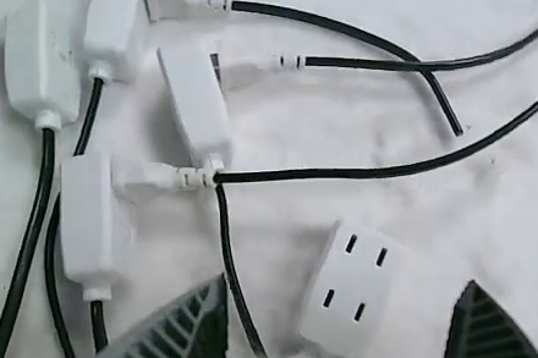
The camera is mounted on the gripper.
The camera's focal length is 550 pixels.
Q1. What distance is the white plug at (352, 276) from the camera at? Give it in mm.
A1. 199mm

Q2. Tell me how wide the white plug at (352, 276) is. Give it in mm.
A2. 27mm

